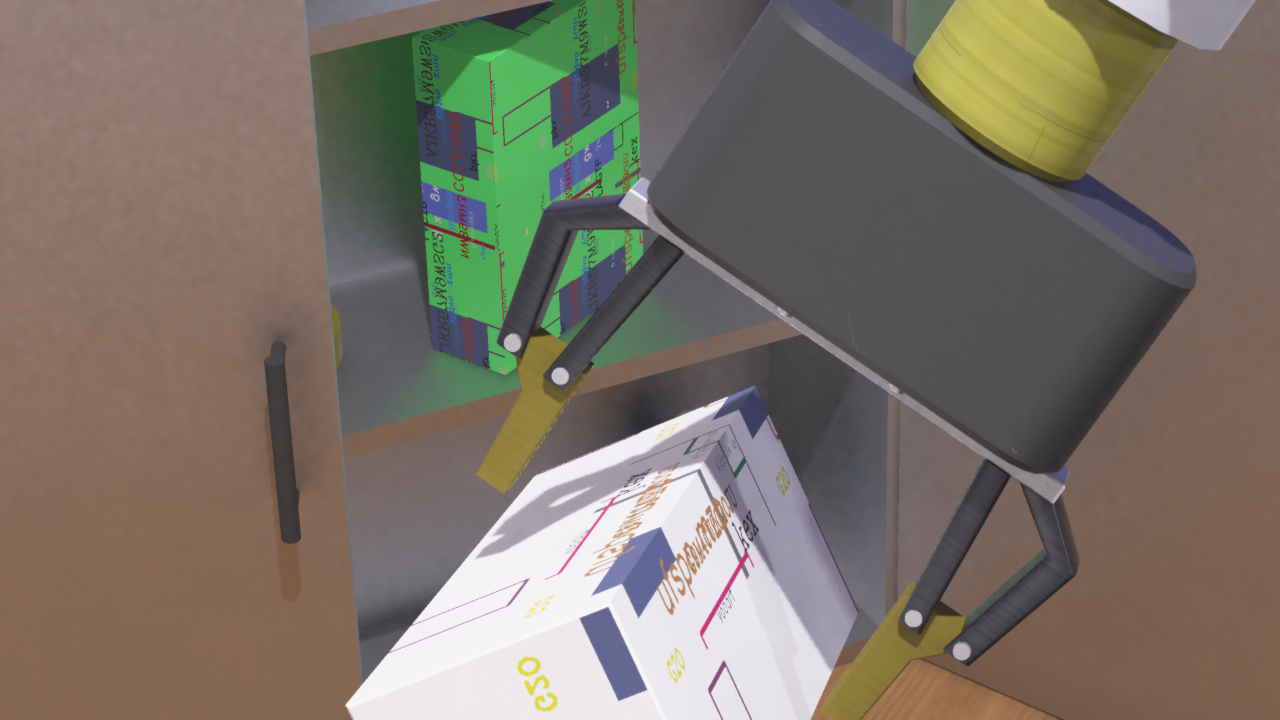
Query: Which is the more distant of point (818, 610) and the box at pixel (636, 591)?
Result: point (818, 610)
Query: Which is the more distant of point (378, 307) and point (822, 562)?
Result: point (378, 307)
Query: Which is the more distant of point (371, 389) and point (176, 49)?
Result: point (371, 389)
